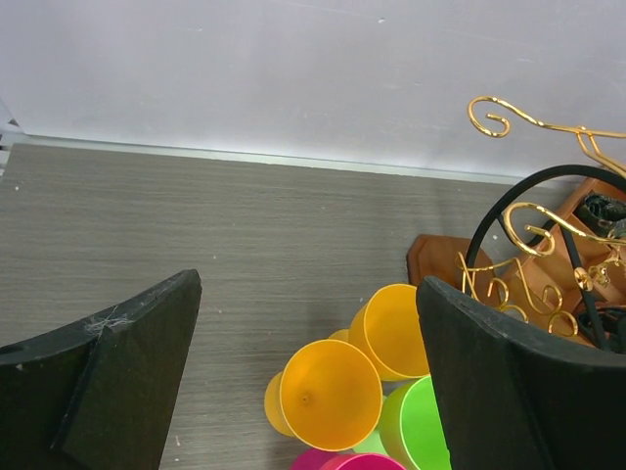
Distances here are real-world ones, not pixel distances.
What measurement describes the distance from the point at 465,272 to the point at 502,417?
0.455 metres

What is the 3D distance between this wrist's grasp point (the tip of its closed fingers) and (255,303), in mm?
349

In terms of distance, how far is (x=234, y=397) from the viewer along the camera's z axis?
432 millimetres

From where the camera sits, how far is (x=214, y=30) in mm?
411

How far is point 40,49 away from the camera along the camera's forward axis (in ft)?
1.366

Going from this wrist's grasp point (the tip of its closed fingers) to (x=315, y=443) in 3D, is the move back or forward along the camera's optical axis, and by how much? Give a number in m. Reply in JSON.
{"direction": "forward", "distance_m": 0.141}

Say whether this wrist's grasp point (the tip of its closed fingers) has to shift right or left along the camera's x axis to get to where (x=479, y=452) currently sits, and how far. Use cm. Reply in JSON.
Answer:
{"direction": "right", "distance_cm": 4.3}

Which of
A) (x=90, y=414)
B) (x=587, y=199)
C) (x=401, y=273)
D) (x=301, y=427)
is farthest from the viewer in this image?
(x=587, y=199)

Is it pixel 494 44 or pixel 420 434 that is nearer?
pixel 420 434

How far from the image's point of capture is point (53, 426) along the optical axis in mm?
66

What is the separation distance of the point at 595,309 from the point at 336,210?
0.335 metres

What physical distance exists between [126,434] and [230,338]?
1.245ft

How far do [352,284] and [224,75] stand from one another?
31.3 cm

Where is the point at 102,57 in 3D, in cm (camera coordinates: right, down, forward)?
(-23.9, -20.4, 42.9)

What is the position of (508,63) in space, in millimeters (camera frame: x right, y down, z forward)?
(243, -216, 472)

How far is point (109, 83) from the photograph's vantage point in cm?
46.2

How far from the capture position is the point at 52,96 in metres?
0.473

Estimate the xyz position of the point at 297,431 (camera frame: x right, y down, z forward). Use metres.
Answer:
(-0.012, 0.152, 0.297)

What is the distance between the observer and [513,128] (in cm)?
58.3

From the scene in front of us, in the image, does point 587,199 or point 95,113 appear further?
point 587,199

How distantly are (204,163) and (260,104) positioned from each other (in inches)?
4.81

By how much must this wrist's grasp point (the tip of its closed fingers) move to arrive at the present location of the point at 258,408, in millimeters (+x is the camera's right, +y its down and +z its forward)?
(-60, 178, 283)

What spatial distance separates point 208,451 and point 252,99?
1.381ft

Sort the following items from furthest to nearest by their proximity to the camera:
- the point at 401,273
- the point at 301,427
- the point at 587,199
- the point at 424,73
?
the point at 587,199
the point at 401,273
the point at 424,73
the point at 301,427

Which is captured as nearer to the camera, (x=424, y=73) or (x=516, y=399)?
(x=516, y=399)

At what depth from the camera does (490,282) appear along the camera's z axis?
55.9 cm

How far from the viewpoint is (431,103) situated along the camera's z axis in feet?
1.727
